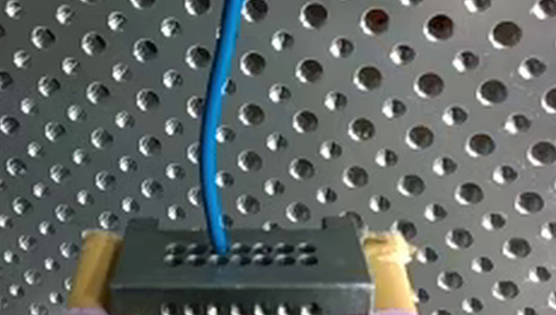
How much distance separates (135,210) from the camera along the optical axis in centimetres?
29.8

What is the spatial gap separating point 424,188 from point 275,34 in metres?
0.078

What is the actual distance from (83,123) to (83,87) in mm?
16

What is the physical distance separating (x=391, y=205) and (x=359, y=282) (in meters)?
0.160

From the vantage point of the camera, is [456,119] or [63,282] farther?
[63,282]

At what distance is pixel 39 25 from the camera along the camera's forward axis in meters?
0.262

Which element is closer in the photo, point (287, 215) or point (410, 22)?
point (410, 22)

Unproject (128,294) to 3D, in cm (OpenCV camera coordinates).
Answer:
(-2.4, 2.2, 11.5)

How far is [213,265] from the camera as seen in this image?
0.118 m

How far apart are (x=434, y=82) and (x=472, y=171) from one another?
0.036 meters

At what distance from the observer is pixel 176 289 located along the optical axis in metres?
0.114

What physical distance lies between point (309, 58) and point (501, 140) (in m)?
0.071

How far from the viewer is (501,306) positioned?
0.286m

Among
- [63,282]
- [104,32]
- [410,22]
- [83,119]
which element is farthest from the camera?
[63,282]

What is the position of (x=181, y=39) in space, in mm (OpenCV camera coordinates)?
(-34, -42, 254)

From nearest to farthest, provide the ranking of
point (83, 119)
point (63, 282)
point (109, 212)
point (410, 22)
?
1. point (410, 22)
2. point (83, 119)
3. point (109, 212)
4. point (63, 282)

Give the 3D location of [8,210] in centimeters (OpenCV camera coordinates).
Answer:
(-11.8, 2.3, 31.2)

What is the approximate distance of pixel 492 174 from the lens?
25.8 cm

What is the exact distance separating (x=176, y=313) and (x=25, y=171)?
20.5 centimetres

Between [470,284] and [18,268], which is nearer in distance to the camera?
[470,284]

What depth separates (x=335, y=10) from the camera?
239 mm

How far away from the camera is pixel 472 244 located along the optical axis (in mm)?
275

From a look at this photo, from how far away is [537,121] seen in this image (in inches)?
9.67
